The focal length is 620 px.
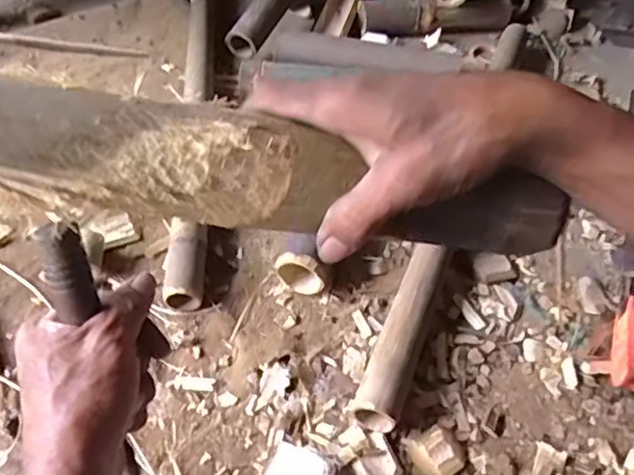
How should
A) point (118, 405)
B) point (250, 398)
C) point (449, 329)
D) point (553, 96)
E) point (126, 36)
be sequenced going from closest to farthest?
point (553, 96)
point (118, 405)
point (250, 398)
point (449, 329)
point (126, 36)

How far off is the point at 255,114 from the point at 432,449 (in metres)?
0.37

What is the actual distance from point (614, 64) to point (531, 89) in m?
0.75

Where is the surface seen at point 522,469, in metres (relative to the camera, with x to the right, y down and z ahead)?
(0.185, 0.209, 0.575)

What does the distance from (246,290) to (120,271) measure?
13.9 cm

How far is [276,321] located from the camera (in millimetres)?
658

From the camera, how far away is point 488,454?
1.904 feet

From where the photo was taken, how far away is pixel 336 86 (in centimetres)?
32.3

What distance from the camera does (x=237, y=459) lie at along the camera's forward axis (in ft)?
1.85

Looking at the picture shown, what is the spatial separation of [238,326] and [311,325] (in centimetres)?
7.6

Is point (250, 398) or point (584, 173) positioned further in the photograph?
point (250, 398)

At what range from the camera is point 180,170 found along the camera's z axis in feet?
1.03

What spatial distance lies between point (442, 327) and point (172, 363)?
0.28 meters

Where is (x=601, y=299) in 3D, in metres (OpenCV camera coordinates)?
(0.304, 0.066, 0.689)

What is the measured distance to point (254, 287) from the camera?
678 millimetres

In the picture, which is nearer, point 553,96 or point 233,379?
point 553,96

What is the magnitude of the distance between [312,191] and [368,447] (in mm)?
326

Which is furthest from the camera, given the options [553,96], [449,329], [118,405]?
[449,329]

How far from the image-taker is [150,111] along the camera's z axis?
318 mm

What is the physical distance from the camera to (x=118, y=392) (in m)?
0.33

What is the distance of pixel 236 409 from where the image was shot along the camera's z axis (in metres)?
0.59

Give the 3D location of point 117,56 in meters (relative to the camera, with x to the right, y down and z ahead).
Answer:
(-0.289, -0.261, 0.886)

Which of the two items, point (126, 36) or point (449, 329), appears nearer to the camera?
point (449, 329)
